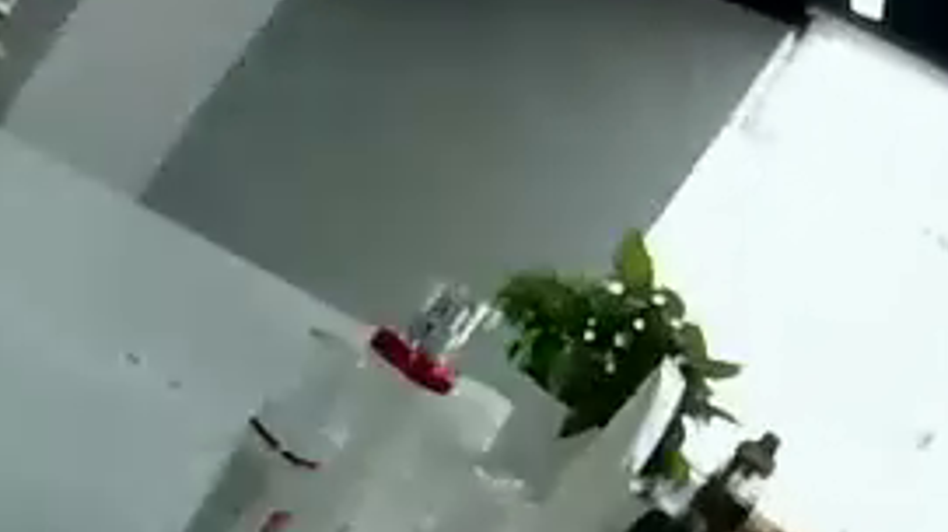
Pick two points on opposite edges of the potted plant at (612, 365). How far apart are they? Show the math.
True size ≈ 21.0 cm
Endpoints: (562, 403), (686, 312)
Size in pixels = √((686 - 562)² + (403 - 312)²) = 154 px
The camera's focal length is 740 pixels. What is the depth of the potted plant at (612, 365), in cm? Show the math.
Depth = focal length · true size / size in pixels = 740 · 21.0 / 154 = 100.9 cm
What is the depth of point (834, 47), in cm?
237.5
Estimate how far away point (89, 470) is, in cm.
25.3
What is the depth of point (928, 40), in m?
2.224
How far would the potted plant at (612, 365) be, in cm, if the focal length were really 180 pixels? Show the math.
Depth = focal length · true size / size in pixels = 180 · 21.0 / 154 = 24.5 cm
